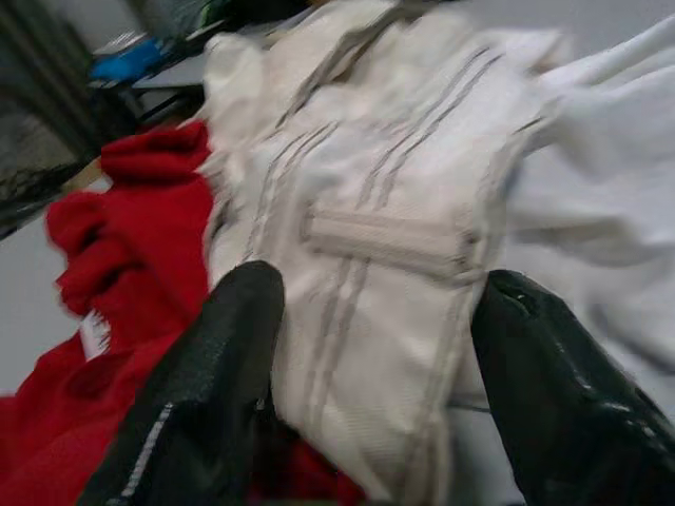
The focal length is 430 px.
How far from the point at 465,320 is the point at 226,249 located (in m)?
0.09

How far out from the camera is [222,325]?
70mm

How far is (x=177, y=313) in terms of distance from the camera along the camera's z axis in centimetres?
20.9

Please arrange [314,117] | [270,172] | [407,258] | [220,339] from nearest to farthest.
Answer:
[220,339] → [407,258] → [270,172] → [314,117]

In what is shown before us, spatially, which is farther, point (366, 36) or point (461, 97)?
point (366, 36)

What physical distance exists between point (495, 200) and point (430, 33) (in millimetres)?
143

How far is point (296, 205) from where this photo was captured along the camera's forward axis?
0.13m

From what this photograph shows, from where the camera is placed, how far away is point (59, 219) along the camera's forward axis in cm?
24.6

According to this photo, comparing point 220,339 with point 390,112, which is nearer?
point 220,339

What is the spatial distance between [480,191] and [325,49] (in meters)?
0.16

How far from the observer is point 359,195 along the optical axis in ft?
0.39

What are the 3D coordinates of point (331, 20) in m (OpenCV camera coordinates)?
(-0.005, -0.125, 0.228)

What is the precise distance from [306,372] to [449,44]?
162mm

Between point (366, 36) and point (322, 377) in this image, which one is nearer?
point (322, 377)

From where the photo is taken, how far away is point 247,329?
0.07 metres

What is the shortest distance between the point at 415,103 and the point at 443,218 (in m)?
0.08

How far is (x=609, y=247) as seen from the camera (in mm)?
163

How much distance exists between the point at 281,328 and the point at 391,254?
0.04 meters

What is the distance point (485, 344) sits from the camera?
8.6 centimetres

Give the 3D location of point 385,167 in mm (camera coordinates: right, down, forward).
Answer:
(13, -25, 123)

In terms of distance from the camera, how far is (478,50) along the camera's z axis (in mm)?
177

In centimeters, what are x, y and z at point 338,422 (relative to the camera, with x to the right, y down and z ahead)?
(-0.1, 3.8, 9.9)

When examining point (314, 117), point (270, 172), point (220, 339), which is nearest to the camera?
point (220, 339)
